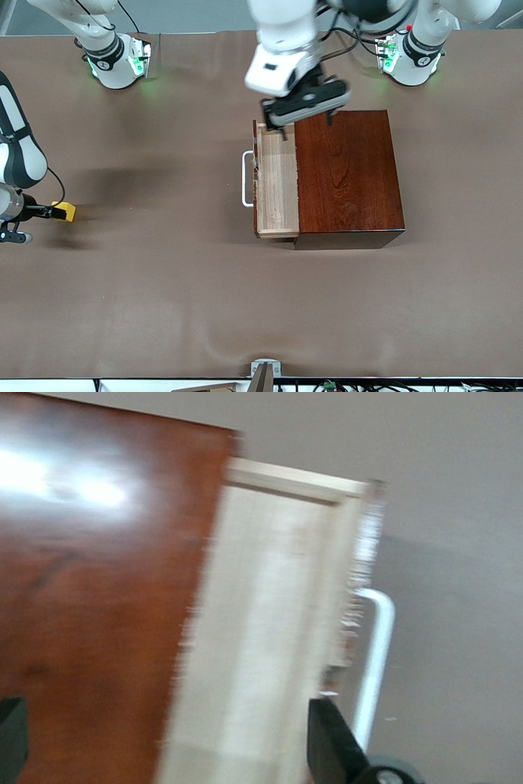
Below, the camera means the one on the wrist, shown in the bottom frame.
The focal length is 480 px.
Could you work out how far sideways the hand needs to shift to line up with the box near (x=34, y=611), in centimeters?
left: 11.3 centimeters

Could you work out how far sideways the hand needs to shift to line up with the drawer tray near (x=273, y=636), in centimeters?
right: 7.7 centimeters

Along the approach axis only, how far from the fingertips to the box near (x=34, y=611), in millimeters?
196 millimeters

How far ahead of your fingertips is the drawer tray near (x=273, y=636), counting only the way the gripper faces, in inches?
9.8 inches

